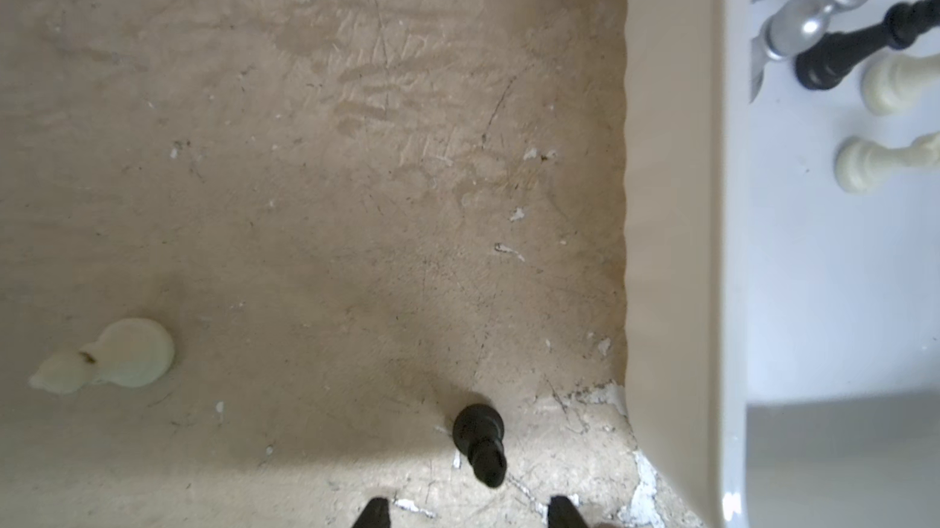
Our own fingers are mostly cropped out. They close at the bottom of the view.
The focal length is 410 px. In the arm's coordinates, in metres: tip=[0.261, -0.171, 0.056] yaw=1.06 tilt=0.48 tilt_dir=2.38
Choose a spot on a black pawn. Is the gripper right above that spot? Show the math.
Black pawn: pixel (478, 444)
Where the gripper would land: (458, 453)
Error right in the image ≈ 0.005 m
Error up in the image ≈ 0.007 m
Image right, in the arm's axes = (cos(yaw), sin(yaw)) = (cos(1.06), sin(1.06)) = (0.489, 0.872)
Image up, in the arm's axes = (-sin(yaw), cos(yaw)) = (-0.872, 0.489)
Move = error right × image right + error up × image up = 0.005 × (0.489, 0.872) + 0.007 × (-0.872, 0.489) = (-0.004, 0.008) m
Target = tip + move = (0.261, -0.171) + (-0.004, 0.008) = (0.257, -0.163) m
Distance to move = √((-0.004)² + 0.008²) = 0.009 m
Lined up (within 0.02 m)? 0.009 < 0.02, so yes
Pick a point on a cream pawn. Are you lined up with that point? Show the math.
Cream pawn: pixel (112, 354)
Where the gripper would land: (458, 453)
Error right in the image ≈ -0.095 m
Error up in the image ≈ 0.035 m
Image right, in the arm's axes = (cos(yaw), sin(yaw)) = (cos(1.06), sin(1.06)) = (0.489, 0.872)
Image up, in the arm's axes = (-sin(yaw), cos(yaw)) = (-0.872, 0.489)
Move = error right × image right + error up × image up = -0.095 × (0.489, 0.872) + 0.035 × (-0.872, 0.489) = (-0.077, -0.066) m
Target = tip + move = (0.261, -0.171) + (-0.077, -0.066) = (0.184, -0.237) m
Distance to move = √((-0.077)² + (-0.066)²) = 0.101 m
Lined up (within 0.02 m)? 0.101 ≥ 0.02, so no
